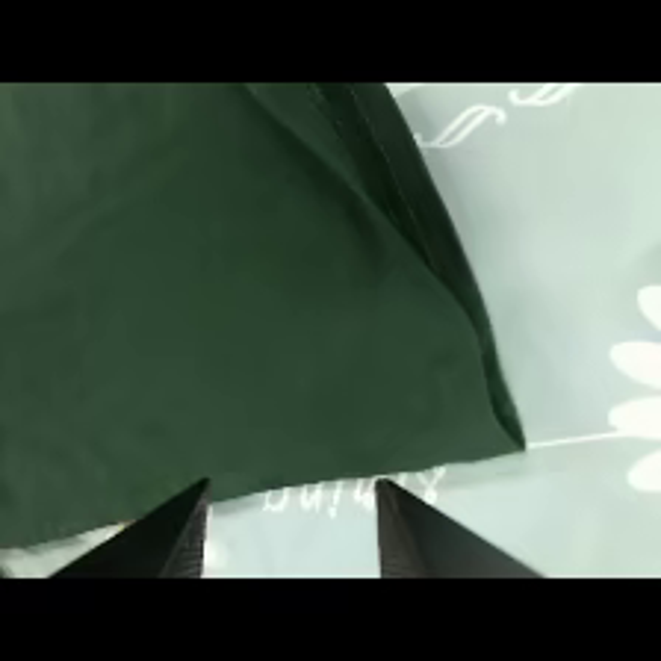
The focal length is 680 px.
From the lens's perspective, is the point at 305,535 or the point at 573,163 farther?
the point at 305,535

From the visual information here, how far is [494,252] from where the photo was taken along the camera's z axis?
0.808 ft

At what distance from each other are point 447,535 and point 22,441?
13.18 inches

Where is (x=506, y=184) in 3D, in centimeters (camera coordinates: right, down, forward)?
(7.7, -6.4, 23.8)

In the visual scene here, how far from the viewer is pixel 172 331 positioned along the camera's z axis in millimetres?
332

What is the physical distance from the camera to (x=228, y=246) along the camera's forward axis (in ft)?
0.987

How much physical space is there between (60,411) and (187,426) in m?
0.097

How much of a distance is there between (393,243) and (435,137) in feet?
0.133

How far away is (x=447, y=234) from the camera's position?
0.811ft

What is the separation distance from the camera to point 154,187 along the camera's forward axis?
0.315 meters

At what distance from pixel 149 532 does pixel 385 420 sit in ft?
0.489

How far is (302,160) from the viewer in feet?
0.886

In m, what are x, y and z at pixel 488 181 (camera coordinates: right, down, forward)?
(0.072, -0.066, 0.241)

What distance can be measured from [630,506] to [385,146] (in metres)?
0.157

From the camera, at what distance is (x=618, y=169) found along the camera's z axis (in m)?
0.217

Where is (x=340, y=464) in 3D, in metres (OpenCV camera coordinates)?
(0.024, 0.043, 0.301)

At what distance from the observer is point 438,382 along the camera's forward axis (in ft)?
0.871

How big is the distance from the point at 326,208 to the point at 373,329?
2.05 inches

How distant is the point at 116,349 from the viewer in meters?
0.358

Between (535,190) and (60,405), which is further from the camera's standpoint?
(60,405)

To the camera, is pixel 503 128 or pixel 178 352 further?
pixel 178 352
